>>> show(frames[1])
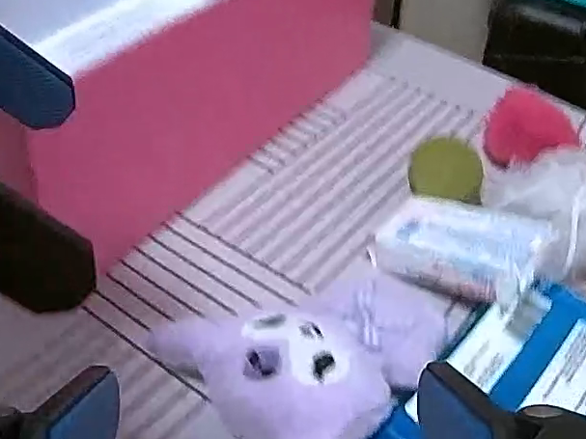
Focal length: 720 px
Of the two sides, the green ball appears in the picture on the right.
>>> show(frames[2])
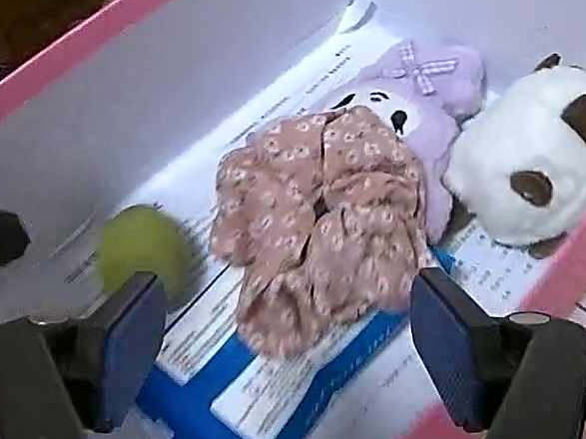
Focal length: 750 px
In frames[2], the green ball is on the left.
